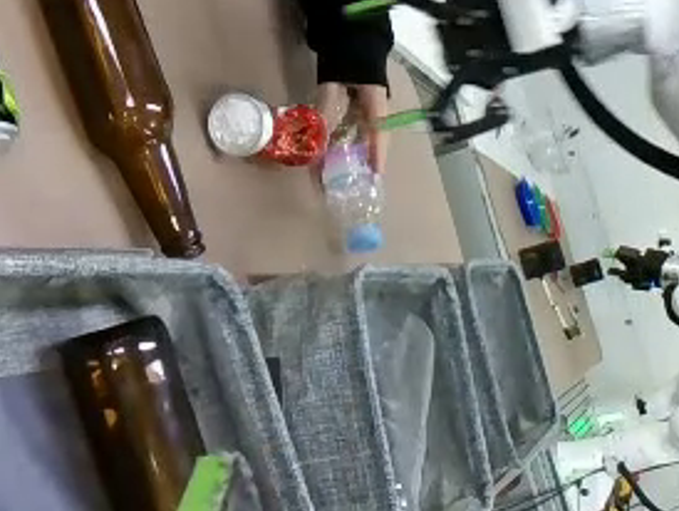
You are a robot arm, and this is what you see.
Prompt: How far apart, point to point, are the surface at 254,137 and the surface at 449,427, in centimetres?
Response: 32.7 centimeters

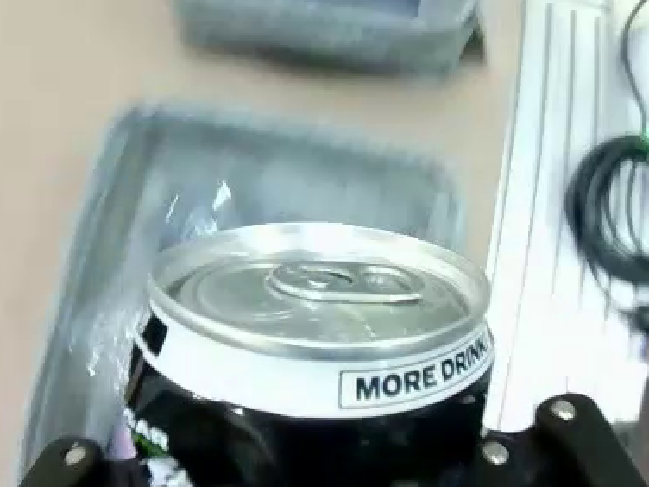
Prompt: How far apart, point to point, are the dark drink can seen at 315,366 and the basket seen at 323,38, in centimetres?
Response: 36.9 centimeters

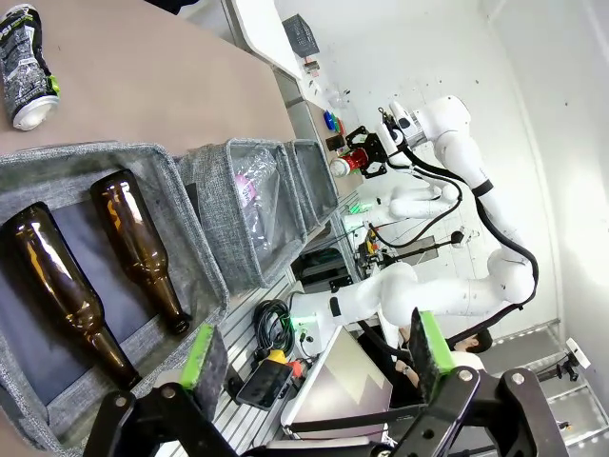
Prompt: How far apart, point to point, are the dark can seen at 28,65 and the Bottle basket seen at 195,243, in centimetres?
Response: 28.5 centimeters

